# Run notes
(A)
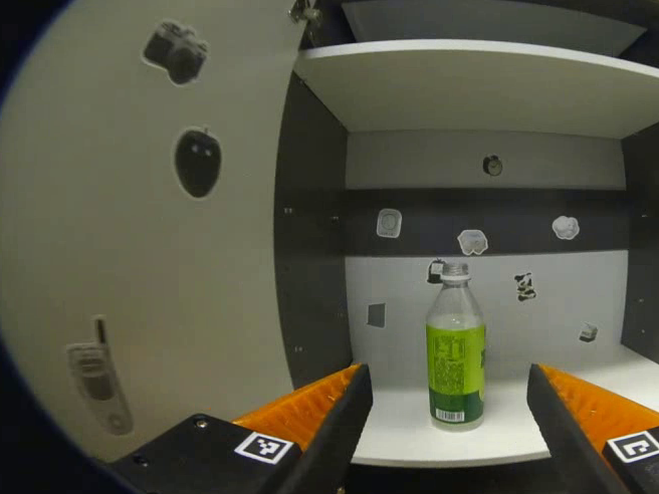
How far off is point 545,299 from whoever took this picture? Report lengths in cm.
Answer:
40.9
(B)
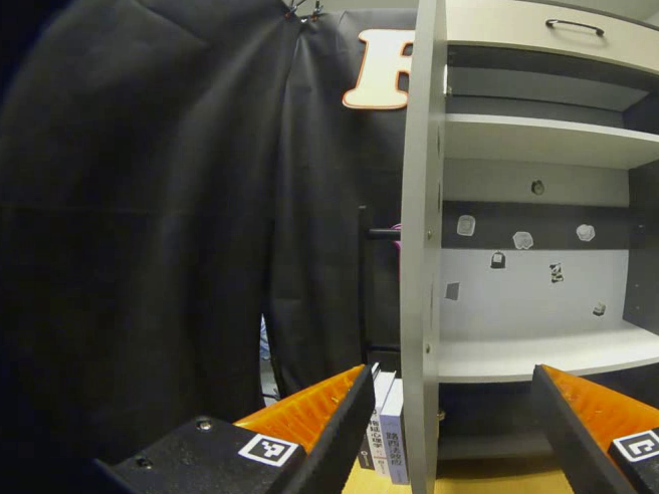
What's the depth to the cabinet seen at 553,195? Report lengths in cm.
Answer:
56.2
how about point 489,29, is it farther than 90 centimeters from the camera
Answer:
no
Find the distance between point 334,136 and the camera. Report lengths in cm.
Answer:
77.6
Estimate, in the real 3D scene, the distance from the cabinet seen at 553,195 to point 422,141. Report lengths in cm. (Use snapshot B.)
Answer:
57.5
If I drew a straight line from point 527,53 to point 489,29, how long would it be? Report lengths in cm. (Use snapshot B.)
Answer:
8.0
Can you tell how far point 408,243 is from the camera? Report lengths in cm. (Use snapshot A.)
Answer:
47.5
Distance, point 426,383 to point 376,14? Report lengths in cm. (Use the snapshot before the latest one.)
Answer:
61.5
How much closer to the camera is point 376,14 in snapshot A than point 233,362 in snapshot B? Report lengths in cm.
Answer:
32.0
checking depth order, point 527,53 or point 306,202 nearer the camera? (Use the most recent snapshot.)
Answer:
point 527,53
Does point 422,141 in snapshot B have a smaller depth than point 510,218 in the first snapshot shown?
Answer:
yes
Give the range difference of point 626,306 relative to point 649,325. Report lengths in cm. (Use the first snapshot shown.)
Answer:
7.1
